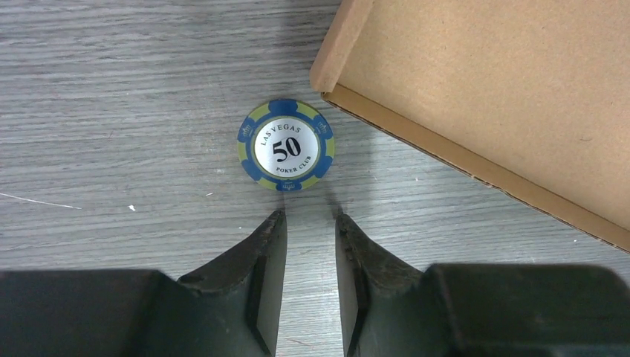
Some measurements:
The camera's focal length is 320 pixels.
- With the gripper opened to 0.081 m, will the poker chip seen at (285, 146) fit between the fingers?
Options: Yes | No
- Yes
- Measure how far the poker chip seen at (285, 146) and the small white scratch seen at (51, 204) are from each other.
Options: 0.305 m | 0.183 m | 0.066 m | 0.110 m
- 0.110 m
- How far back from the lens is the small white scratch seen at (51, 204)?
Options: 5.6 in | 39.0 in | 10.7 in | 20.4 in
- 5.6 in
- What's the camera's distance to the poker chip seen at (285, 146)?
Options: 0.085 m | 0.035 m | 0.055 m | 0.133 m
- 0.133 m
